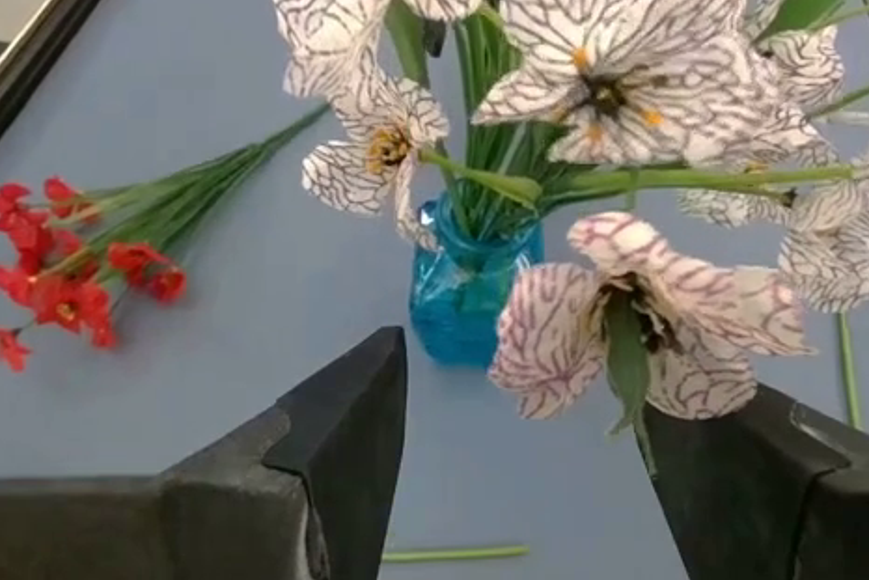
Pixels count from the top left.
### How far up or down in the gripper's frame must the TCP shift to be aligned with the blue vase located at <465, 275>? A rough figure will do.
The up/down offset of the blue vase located at <465, 275> from the tool axis, in gripper coordinates, is 2 inches down.

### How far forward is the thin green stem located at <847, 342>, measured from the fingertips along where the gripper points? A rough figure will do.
The fingertips would draw even with the thin green stem located at <847, 342> after a forward move of 10 inches.

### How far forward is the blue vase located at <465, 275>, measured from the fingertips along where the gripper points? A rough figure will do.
The fingertips would draw even with the blue vase located at <465, 275> after a forward move of 7 inches.

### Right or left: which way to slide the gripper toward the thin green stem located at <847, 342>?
For alignment with the thin green stem located at <847, 342>, the direction of travel is right.

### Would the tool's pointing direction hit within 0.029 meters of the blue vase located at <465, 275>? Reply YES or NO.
NO

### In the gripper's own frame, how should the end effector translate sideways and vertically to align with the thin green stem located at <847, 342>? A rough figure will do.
To line the gripper up with the thin green stem located at <847, 342> in its own frame, it should move 9 inches to the right and 5 inches down.

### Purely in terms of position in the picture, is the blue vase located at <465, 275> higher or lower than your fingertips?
The blue vase located at <465, 275> is higher in the picture.

